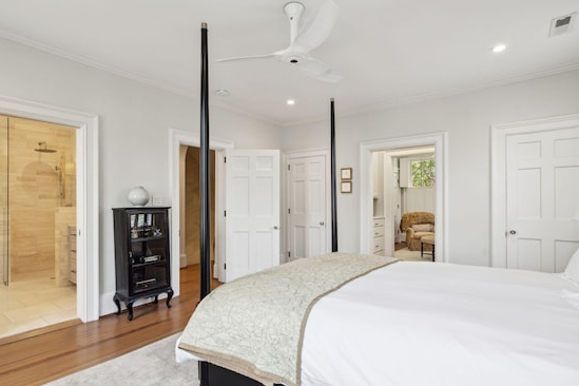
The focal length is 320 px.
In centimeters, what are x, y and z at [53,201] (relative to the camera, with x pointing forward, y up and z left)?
(536, -16, 409)

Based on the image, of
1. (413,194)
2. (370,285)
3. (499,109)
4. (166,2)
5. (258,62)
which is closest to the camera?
(370,285)

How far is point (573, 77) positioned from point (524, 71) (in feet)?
1.48

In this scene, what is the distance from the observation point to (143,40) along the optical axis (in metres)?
2.80

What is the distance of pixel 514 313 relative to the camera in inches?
52.1

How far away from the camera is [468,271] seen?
213 centimetres

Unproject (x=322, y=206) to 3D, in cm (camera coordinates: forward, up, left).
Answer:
(530, -22, -52)

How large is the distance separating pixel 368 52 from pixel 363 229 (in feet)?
8.40

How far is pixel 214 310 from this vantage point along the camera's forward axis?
1610 mm

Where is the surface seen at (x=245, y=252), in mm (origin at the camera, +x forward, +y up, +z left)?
(4584, -862, 646)

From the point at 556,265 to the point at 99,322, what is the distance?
479cm

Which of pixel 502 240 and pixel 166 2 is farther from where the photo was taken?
pixel 502 240

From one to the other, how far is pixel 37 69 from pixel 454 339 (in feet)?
12.0

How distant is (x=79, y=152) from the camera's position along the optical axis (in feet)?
10.1

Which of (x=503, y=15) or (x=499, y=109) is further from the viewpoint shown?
(x=499, y=109)

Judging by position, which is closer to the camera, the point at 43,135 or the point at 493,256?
the point at 493,256

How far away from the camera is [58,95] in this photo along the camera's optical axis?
115 inches

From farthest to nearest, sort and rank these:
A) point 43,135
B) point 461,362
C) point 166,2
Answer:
1. point 43,135
2. point 166,2
3. point 461,362

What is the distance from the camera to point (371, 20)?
101 inches

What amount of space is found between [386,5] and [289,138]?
3426mm

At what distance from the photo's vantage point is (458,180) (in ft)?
13.5

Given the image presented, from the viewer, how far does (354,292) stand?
162 cm

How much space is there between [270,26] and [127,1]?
3.45 feet
